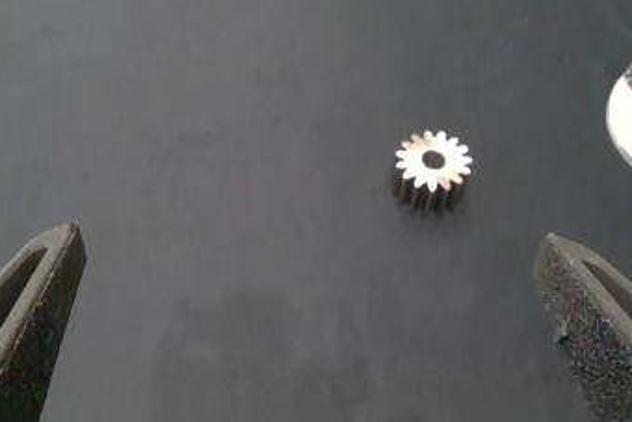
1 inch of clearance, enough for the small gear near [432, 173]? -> no
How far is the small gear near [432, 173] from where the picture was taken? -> 398 millimeters
